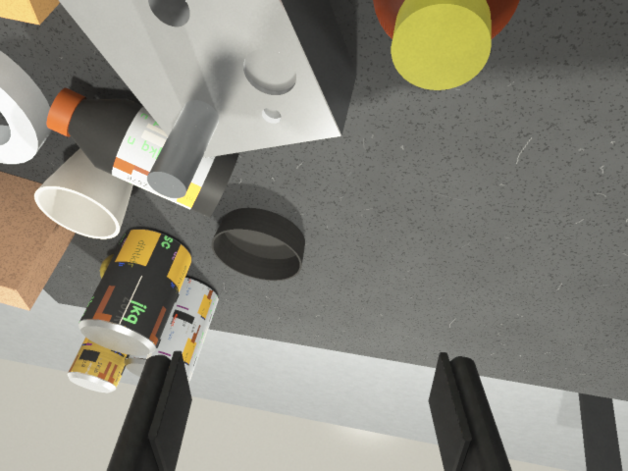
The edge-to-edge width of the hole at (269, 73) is 2.7 cm.
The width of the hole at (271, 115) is 1.1 cm.
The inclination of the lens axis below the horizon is 34 degrees.
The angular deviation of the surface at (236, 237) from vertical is 89 degrees.
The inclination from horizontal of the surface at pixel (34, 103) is 90 degrees.
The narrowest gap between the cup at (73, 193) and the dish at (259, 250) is 7.7 cm.
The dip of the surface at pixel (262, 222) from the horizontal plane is 85 degrees.
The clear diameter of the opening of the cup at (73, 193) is 6.0 cm.
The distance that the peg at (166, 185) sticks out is 5.2 cm.
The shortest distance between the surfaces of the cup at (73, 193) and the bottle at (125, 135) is 1.7 cm.
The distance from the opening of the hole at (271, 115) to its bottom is 0.4 cm.
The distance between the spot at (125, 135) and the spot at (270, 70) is 13.0 cm.
